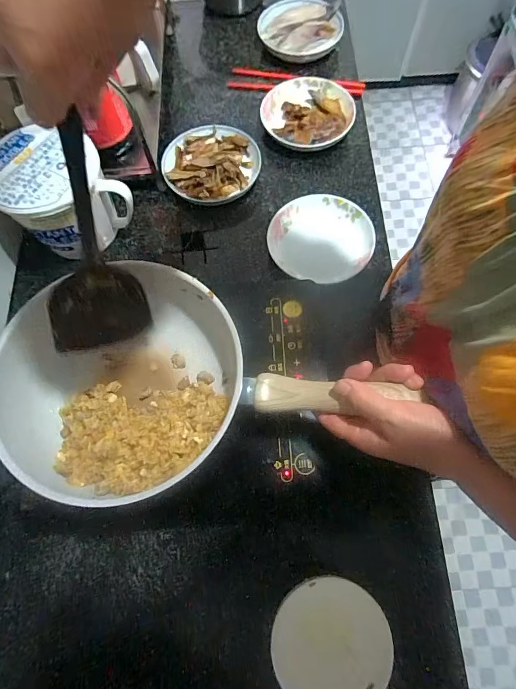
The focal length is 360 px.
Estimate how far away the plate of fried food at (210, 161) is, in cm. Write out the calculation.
Edge pixels: (160, 166), (261, 166)
Physical size ≈ 16.3 cm
Apparent size = 261 - 160 = 101 px
Depth = focal length × physical size / apparent size = 360 × 16.3 / 101 = 58.1 cm
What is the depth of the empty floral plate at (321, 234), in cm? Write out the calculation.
Edge pixels: (266, 239), (375, 239)
Physical size ≈ 16.4 cm
Apparent size = 375 - 266 = 109 px
Depth = focal length × physical size / apparent size = 360 × 16.4 / 109 = 54.2 cm
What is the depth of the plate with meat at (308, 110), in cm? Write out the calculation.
Edge pixels: (259, 113), (356, 113)
Physical size ≈ 16.5 cm
Apparent size = 356 - 259 = 97 px
Depth = focal length × physical size / apparent size = 360 × 16.5 / 97 = 61.2 cm
